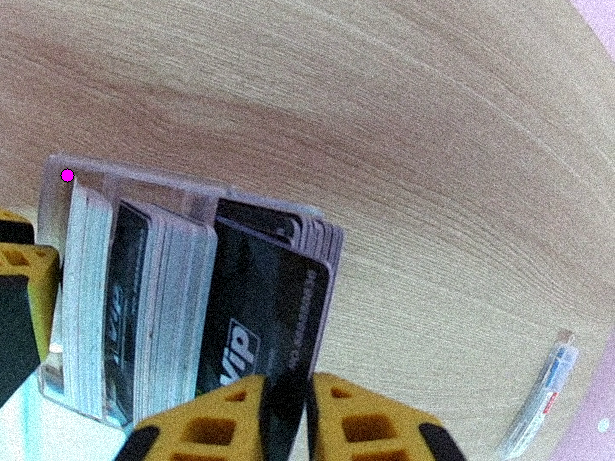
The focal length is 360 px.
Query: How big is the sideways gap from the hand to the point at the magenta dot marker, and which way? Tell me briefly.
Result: Looks like 10.6 centimetres left.
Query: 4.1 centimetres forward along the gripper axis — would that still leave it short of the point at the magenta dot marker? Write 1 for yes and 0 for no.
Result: 1
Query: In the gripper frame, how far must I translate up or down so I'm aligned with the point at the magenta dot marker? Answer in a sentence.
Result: Moving 3.0 centimetres up aligns it.
